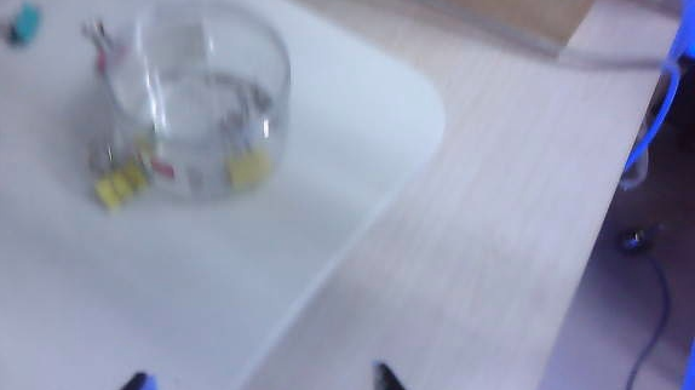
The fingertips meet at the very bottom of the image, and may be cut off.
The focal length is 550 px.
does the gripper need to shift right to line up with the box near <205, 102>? Nope.
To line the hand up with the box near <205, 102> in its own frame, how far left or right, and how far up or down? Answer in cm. It's 6.8 cm left and 6.0 cm down.
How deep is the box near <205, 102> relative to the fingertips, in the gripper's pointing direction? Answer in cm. Close to 27.0 cm.
